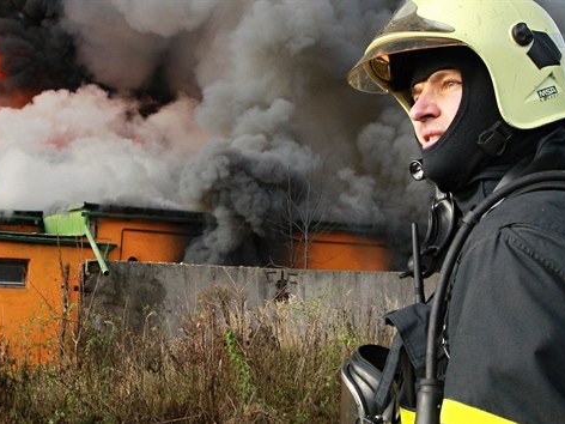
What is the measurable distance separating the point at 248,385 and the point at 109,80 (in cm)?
2042

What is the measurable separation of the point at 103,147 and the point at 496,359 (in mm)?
18173

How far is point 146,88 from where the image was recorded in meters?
24.1

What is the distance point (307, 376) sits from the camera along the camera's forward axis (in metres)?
5.82

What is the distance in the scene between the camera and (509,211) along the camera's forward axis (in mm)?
1205

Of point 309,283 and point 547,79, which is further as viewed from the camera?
point 309,283

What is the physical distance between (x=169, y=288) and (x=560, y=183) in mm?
8312

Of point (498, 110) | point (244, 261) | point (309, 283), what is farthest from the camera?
point (244, 261)

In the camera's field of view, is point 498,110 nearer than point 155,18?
Yes

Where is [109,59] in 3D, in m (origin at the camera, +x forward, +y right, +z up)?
(23.66, -6.35, 5.61)

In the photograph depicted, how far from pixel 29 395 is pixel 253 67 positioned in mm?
15872

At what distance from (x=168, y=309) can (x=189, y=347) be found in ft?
11.8

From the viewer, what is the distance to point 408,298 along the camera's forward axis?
34.7 feet

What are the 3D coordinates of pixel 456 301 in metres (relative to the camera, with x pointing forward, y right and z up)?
(1.20, 0.32, -0.16)

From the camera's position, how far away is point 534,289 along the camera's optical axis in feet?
3.50

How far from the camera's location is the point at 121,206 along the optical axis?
12612 millimetres

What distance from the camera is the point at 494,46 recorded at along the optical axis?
4.70 ft

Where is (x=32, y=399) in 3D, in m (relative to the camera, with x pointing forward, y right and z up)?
(5.39, -2.10, -1.58)

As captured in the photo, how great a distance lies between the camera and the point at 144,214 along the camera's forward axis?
12875 millimetres

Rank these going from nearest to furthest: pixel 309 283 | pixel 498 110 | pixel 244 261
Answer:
pixel 498 110, pixel 309 283, pixel 244 261

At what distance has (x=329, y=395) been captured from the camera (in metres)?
5.74

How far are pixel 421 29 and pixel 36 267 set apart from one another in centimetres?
966

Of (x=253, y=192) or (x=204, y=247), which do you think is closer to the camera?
(x=204, y=247)
